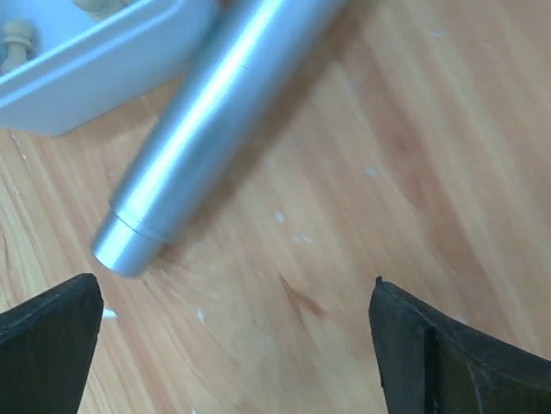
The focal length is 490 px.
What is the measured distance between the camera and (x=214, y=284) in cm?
20.8

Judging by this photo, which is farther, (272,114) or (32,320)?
(272,114)

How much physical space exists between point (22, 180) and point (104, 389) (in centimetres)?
10.2

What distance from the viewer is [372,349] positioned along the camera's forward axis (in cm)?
20.0

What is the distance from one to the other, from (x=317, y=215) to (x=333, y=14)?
7.5cm

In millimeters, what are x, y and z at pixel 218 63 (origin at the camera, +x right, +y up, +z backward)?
(-21, 51, -178)

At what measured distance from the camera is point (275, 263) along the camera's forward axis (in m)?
0.204

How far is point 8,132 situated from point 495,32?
0.678 ft

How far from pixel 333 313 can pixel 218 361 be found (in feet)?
0.178

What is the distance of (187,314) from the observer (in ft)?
0.689

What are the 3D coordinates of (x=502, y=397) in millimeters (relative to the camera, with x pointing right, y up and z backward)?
(32, -27, -69)

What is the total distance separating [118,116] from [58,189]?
4.3cm

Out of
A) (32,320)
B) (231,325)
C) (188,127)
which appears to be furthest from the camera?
(231,325)

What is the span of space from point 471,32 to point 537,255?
8.8cm

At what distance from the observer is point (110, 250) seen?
0.189m

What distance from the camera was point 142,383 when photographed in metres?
0.214

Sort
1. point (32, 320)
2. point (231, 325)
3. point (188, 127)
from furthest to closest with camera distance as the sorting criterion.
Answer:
point (231, 325) > point (188, 127) > point (32, 320)

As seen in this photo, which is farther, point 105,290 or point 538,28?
point 105,290

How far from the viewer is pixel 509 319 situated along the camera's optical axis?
19.3 cm

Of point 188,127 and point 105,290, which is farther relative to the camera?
point 105,290

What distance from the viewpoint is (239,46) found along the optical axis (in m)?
0.175

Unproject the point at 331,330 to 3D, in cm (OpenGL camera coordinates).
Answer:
(2.3, -5.1, -20.2)

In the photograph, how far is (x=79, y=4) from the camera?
0.172 meters
